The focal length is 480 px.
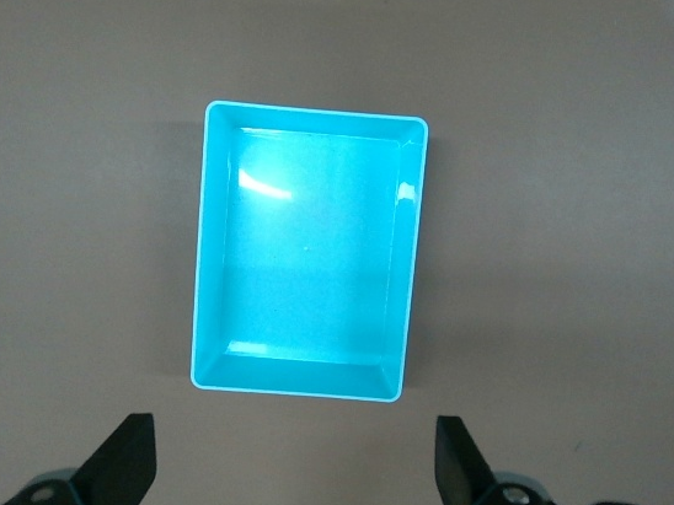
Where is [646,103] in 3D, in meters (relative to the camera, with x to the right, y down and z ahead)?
(0.404, -0.195, 0.633)

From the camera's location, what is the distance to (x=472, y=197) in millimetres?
633

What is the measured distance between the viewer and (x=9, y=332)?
61.7cm

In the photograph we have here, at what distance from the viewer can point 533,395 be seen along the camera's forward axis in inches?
26.00

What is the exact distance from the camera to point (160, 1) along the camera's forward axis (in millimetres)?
593

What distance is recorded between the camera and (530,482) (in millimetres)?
672

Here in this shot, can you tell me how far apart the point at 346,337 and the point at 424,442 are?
188 mm

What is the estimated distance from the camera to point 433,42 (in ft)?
2.01

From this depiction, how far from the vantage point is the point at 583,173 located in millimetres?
637

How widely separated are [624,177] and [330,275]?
1.351 feet

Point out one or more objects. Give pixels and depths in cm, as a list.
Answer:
- blue container [212, 258]: 57.2 cm

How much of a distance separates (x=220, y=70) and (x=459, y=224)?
1.200 ft

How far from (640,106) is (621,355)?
33.6 centimetres

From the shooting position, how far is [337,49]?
0.61 meters

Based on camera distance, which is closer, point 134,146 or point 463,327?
point 134,146

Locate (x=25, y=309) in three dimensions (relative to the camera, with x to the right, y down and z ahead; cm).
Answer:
(-41.4, 7.5, 61.6)

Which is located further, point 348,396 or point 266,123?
point 266,123

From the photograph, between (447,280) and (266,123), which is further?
(447,280)
